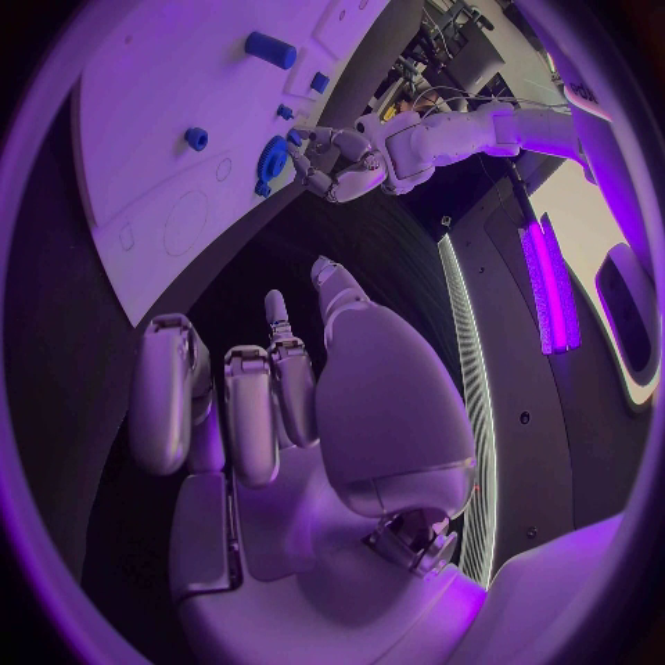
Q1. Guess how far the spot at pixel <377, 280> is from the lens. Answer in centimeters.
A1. 156.4 centimeters.

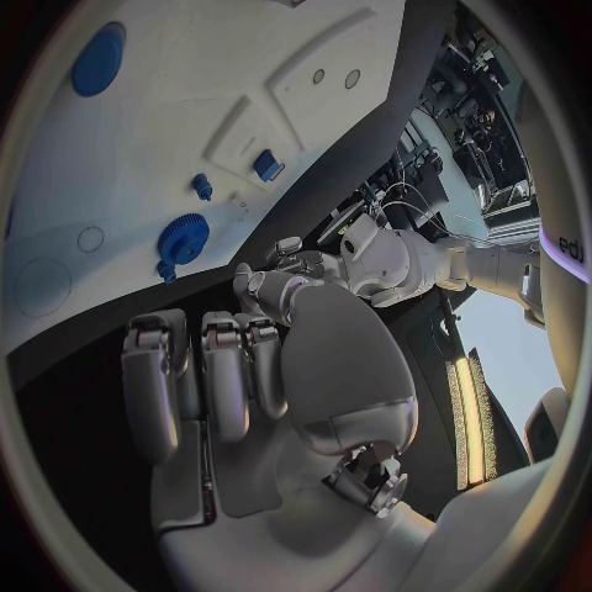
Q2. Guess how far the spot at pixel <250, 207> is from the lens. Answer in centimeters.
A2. 23.6 centimeters.

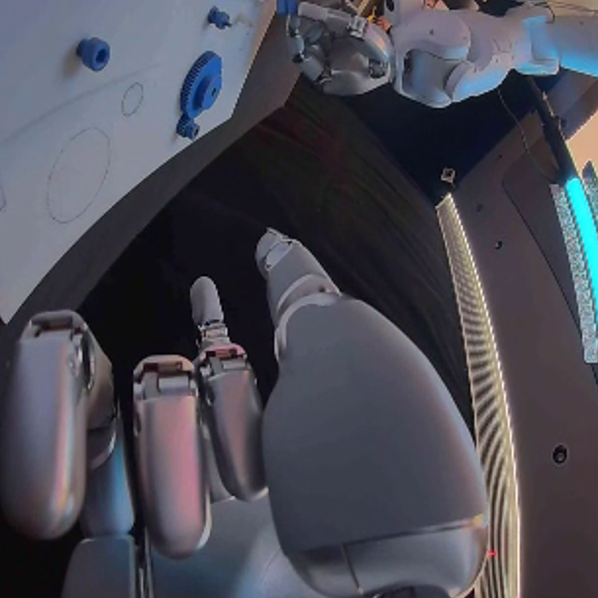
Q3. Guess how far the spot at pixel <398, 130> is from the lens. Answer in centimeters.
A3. 335.9 centimeters.

